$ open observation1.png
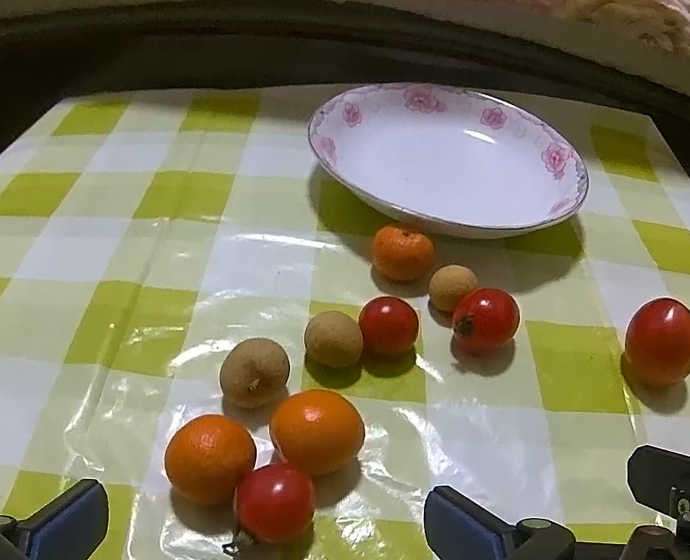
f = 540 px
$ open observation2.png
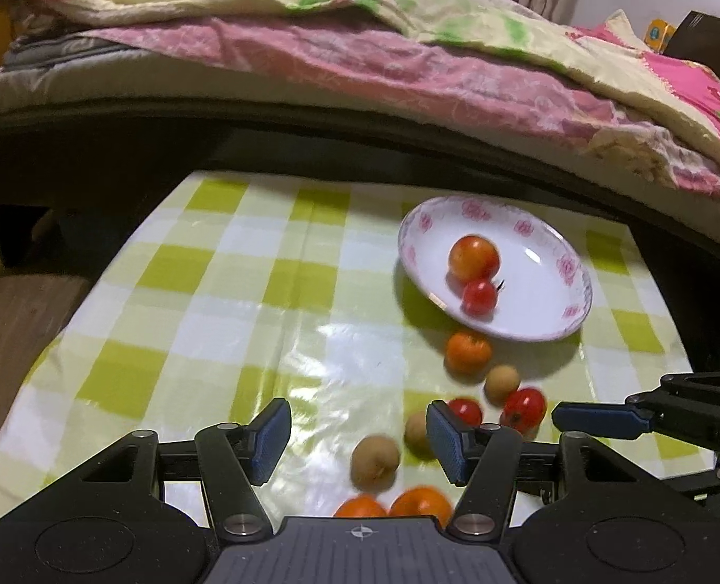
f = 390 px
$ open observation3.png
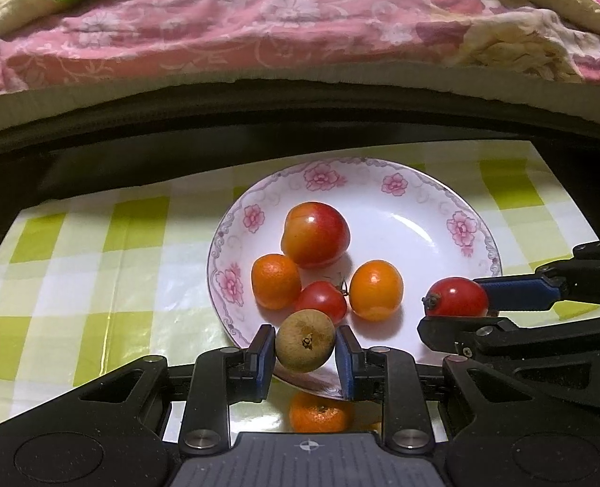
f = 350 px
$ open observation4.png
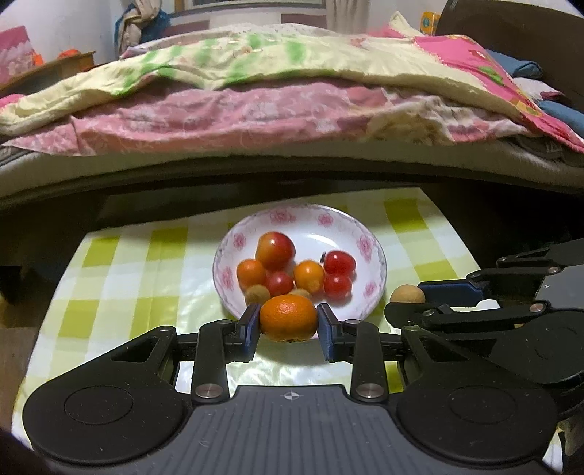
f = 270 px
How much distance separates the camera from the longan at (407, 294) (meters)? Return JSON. {"estimate_m": 0.174}
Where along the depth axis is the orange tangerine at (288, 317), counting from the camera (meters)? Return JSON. {"estimate_m": 0.134}
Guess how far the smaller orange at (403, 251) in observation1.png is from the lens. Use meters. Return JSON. {"estimate_m": 0.274}
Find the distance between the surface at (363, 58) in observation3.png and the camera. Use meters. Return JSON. {"estimate_m": 0.229}
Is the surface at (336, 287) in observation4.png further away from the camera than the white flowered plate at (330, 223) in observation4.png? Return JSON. {"estimate": false}
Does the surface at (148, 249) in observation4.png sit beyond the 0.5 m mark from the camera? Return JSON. {"estimate": false}
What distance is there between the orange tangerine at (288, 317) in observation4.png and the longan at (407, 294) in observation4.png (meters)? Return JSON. {"estimate_m": 0.090}
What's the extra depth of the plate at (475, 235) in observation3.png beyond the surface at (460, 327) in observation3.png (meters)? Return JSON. {"estimate_m": 0.076}
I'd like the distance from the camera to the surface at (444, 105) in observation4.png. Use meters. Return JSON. {"estimate_m": 0.335}
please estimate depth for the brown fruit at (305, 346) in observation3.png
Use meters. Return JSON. {"estimate_m": 0.136}
